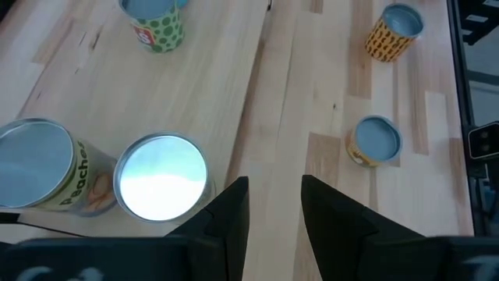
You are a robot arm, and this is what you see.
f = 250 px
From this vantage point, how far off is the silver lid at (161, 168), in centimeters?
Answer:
18.9 centimeters
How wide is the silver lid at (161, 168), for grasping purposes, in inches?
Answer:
2.6 inches
